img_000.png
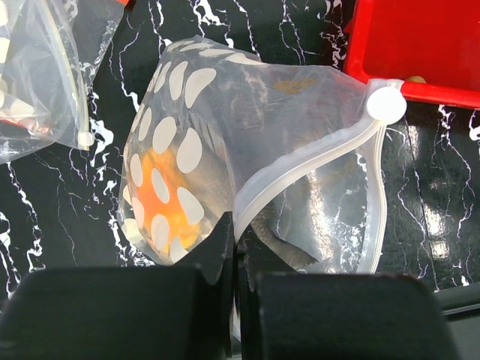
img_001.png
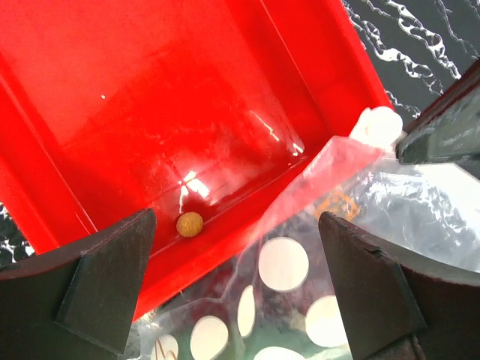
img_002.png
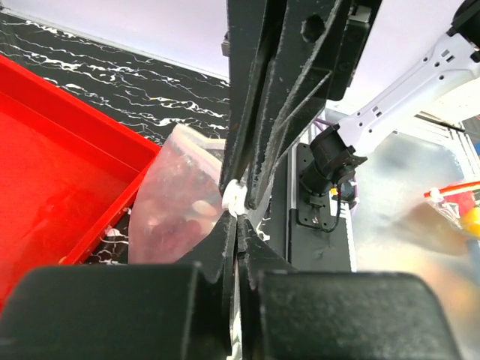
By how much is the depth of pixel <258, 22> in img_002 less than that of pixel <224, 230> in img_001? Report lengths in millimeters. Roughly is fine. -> 121 mm
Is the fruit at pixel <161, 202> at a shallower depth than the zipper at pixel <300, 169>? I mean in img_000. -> no
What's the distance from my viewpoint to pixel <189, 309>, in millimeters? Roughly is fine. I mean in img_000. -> 34 mm
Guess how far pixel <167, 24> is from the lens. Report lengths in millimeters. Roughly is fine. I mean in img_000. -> 334 mm
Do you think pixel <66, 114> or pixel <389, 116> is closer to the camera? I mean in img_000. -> pixel <389, 116>
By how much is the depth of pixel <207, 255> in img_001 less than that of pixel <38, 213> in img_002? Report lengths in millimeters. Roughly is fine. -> 219 mm
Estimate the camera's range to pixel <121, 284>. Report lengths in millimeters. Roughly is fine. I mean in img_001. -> 108 mm
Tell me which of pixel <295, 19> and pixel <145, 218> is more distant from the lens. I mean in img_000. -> pixel <295, 19>
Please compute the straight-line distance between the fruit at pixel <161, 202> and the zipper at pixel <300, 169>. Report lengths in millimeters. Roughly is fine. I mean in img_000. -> 131 mm
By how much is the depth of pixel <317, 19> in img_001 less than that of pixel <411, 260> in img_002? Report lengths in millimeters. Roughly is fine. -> 326 mm
